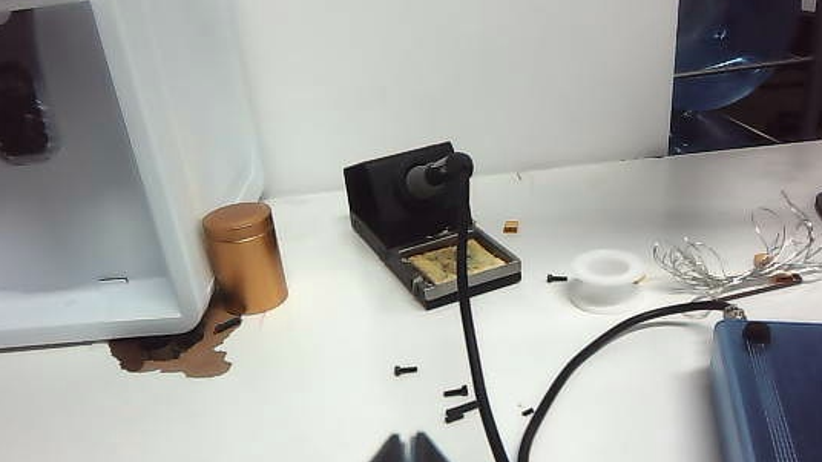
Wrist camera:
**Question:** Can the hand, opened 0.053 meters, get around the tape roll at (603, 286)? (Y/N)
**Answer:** Y

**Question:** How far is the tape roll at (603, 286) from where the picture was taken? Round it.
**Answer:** approx. 41 centimeters

